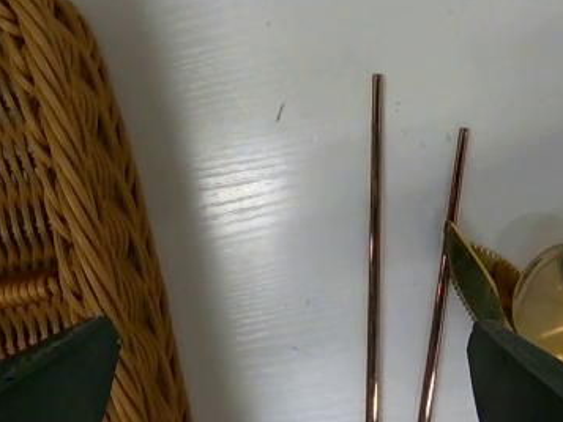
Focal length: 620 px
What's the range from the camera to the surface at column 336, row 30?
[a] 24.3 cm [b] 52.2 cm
[a] 24.3 cm
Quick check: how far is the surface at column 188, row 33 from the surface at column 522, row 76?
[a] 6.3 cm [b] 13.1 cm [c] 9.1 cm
[b] 13.1 cm
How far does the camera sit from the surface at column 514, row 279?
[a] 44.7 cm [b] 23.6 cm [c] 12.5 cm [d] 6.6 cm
[b] 23.6 cm
